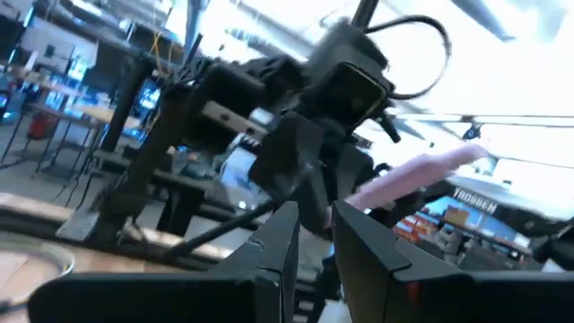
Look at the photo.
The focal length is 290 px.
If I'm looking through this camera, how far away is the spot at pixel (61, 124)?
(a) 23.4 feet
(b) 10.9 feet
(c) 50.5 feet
b

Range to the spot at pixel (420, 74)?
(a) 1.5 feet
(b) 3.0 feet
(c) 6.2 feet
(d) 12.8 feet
d

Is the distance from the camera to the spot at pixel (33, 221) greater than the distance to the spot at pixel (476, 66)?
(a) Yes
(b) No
b

